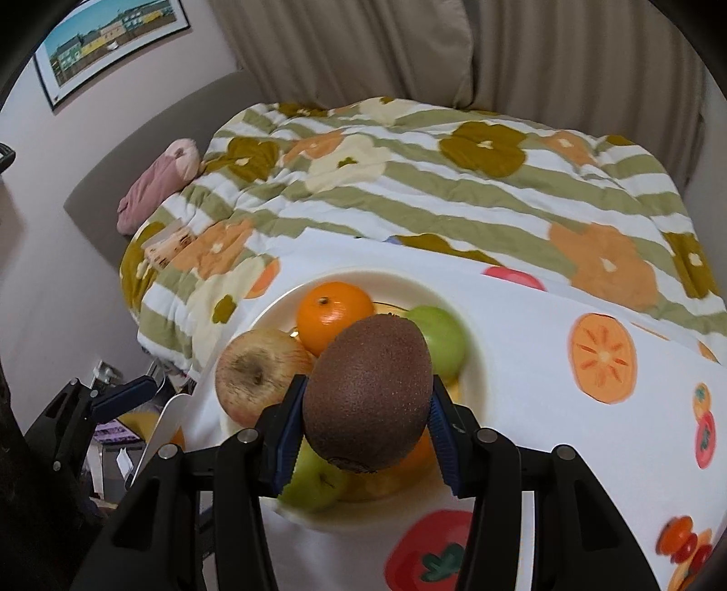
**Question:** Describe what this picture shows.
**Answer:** A black gripper holds a brown, fuzzy fruit above a plate of assorted fruit on a white printed tablecloth, with a bed behind it.

**Question:** Going by depth from the camera, is the green-striped flowered quilt at pixel x=454, y=181 the nearer one relative to the cream plate at pixel x=474, y=379? True or false?
**Answer:** False

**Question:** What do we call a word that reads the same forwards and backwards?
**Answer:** It is called a palindrome.

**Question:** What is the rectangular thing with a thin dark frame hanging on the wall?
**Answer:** It is a framed picture of a row of buildings.

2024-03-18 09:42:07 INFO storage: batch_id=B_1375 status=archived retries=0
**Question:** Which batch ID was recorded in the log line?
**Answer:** The batch ID recorded was B_1375.

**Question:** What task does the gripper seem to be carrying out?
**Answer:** Picking up or placing fruit

